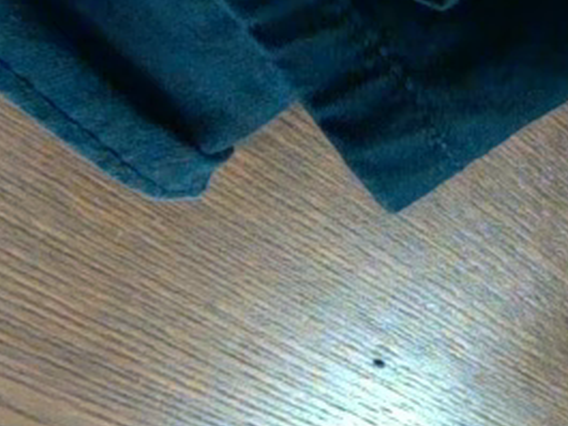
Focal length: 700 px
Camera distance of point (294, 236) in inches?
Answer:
5.7
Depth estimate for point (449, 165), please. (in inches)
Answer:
3.5
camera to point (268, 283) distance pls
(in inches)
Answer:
5.9
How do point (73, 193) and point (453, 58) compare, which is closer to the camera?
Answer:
point (453, 58)
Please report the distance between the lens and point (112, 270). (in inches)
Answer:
5.8
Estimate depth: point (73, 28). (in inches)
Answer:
3.8
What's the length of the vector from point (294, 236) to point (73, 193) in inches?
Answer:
1.7
